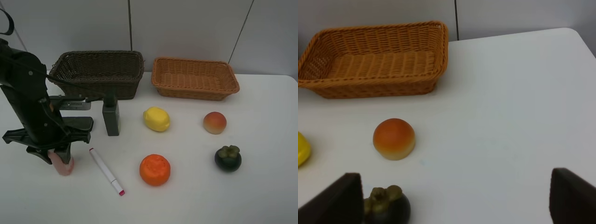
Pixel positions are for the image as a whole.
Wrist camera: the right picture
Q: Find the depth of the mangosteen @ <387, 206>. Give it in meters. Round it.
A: 0.34 meters
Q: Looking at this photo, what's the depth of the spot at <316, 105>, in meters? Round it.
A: 0.57 meters
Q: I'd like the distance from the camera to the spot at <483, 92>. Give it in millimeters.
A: 548 millimeters
